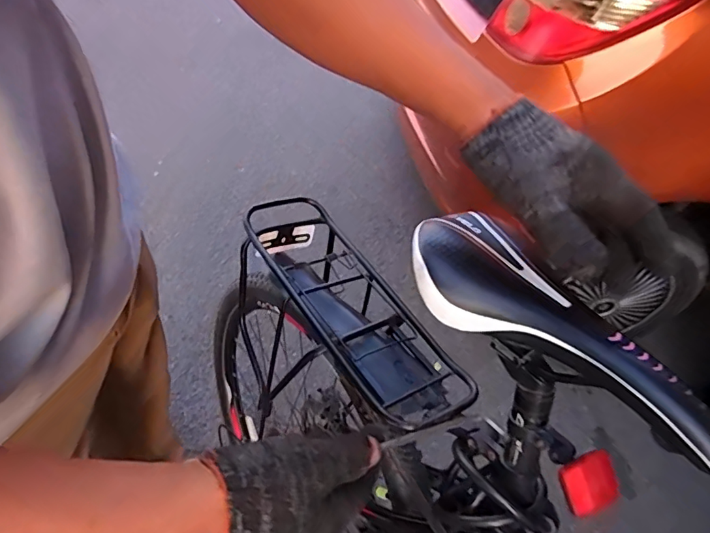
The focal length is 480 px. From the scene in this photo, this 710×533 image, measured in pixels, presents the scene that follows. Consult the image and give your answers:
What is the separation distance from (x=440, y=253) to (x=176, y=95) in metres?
1.85

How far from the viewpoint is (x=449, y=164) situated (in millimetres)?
1123

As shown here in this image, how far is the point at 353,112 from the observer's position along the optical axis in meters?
2.08

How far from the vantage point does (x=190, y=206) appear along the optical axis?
167.4cm

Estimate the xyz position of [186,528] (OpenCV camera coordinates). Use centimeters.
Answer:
(-10.3, 16.0, 29.2)

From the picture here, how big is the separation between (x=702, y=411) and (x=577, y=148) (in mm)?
189

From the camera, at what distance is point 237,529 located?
0.31 m

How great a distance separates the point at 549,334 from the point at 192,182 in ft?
5.27

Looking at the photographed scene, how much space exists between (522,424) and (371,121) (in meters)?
1.79

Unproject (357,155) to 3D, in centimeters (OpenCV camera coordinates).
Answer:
(0.7, -45.3, 198.4)

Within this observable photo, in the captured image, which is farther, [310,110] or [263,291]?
[310,110]

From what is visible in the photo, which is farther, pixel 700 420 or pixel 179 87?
pixel 179 87

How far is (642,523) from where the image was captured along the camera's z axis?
3.951ft

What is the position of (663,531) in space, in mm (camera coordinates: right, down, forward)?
(723, 622, 1182)

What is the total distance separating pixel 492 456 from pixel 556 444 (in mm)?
79

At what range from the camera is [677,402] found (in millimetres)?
331

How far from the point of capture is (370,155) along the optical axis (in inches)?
78.11

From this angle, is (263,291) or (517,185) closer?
(517,185)

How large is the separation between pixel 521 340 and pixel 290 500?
207 mm

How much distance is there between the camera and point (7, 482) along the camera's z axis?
284 mm

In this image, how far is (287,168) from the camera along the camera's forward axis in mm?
1911

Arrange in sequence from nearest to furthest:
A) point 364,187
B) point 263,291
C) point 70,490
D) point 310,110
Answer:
point 70,490
point 263,291
point 364,187
point 310,110

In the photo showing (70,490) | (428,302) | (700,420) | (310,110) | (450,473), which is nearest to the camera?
(70,490)
